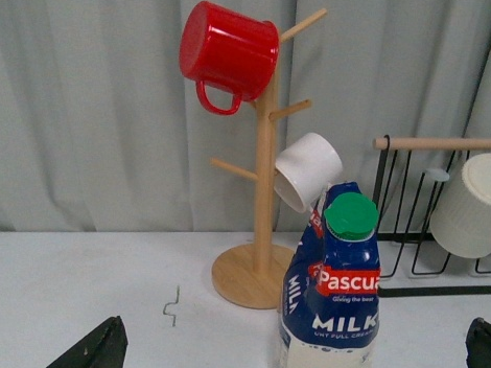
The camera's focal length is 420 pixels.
The red mug at 228,51, as compared with the cup at 309,164, is found further to the left in the image.
The way the red mug at 228,51 must go, vertically in the frame, to land at the cup at 309,164 is down.
